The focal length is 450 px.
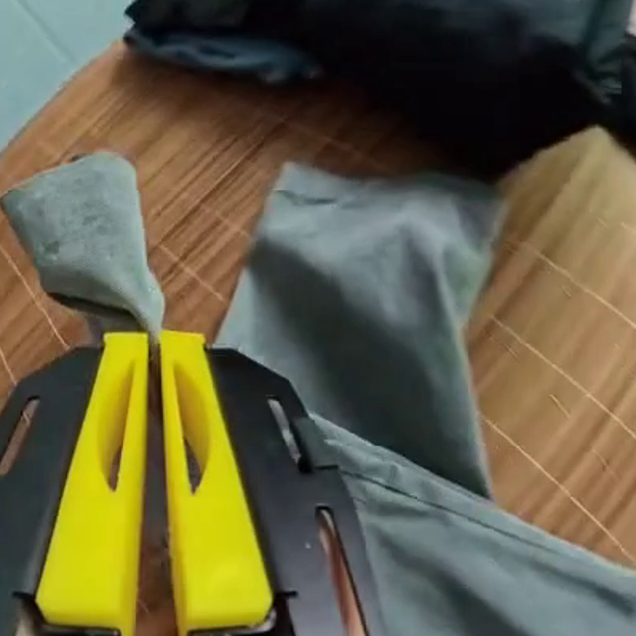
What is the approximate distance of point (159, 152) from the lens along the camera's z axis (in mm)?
467

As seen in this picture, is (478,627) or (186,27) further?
(186,27)

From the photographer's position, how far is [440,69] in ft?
1.139

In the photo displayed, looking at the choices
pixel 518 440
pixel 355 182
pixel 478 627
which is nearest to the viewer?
pixel 478 627

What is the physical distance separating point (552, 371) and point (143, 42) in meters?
0.600

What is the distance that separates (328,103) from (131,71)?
0.321 m

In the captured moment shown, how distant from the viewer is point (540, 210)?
34.6 cm

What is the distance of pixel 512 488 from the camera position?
27.3cm

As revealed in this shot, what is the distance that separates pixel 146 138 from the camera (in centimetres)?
48.3

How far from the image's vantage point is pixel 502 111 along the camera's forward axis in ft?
1.115

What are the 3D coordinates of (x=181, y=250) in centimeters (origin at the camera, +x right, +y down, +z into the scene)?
(-12.4, -6.5, 40.0)

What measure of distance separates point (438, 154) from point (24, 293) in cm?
44.2

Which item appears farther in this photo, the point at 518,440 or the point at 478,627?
the point at 518,440

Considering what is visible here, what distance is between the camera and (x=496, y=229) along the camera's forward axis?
0.346 metres

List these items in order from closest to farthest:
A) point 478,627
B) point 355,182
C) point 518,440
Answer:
point 478,627 → point 518,440 → point 355,182

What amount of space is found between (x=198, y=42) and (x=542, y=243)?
42.9 cm

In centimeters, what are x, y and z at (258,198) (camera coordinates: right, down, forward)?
(-5.2, -11.0, 41.1)

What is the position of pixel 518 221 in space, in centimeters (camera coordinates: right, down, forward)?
(16.1, -7.5, 34.6)

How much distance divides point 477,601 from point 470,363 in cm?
15.1

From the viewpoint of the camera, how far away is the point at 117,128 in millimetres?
505

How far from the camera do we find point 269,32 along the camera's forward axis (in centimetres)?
43.5

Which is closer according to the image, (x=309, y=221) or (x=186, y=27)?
(x=309, y=221)

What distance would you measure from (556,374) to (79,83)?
27.04 inches
